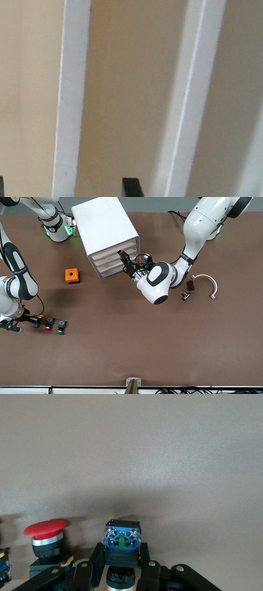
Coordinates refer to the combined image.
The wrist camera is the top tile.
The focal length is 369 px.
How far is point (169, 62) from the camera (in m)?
0.21
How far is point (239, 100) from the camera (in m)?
0.23
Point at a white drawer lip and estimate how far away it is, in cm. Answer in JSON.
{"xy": [73, 77], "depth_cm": 16.4}
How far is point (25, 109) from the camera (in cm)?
50.4
